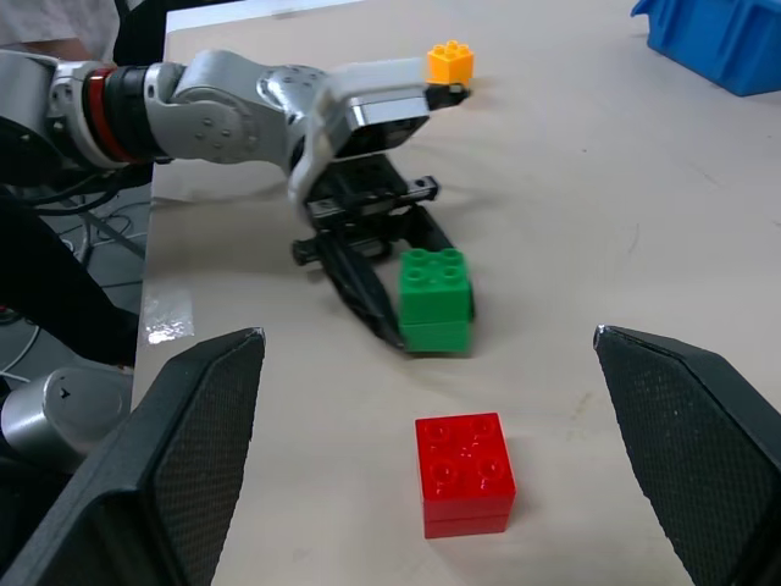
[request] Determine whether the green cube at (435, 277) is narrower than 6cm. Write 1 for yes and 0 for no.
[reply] 1
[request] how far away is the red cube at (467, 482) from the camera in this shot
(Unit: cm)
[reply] That's 15.9cm.
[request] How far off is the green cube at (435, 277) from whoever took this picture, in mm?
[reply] Somewhere near 214mm.
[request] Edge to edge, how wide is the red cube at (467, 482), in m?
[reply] Looks like 0.030m.
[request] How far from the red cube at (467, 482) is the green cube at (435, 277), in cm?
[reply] approx 9.0cm
